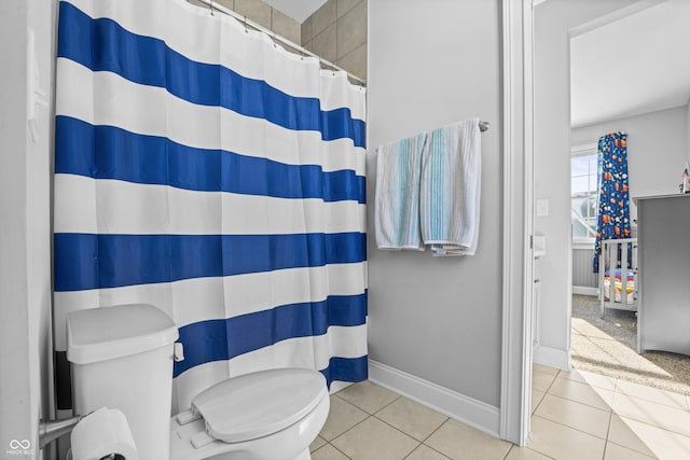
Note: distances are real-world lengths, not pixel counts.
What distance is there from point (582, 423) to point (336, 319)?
127 cm

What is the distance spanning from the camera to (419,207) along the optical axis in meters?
1.49

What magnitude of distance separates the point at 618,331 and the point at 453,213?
97.2 inches

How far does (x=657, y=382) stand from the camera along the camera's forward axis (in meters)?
1.73

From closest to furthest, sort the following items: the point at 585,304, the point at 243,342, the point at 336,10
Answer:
the point at 243,342 → the point at 336,10 → the point at 585,304

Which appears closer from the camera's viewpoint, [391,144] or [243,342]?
[243,342]

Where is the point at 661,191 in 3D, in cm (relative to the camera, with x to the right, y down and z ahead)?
(410, -50, 377)

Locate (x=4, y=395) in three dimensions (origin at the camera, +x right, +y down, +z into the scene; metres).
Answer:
(-0.35, 0.17, 0.30)

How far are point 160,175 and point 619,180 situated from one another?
5.29m

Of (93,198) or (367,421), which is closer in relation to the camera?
(93,198)

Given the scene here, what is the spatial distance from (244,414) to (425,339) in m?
1.02

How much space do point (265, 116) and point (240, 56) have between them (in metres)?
0.26

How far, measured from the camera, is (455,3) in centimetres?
142

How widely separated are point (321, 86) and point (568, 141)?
67.8 inches

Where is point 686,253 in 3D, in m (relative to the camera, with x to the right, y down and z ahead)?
(2.35, 0.16, 2.00)

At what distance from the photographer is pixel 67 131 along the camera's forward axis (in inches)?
32.8

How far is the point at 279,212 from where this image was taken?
1.38 metres

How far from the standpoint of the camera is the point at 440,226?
1.40 m

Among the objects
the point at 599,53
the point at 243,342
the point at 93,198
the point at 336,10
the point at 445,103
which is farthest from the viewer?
the point at 599,53

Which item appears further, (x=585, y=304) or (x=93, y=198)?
(x=585, y=304)

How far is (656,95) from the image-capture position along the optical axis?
3.42 metres

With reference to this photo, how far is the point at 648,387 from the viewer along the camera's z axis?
5.54 feet

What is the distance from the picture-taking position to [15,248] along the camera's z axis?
306 millimetres
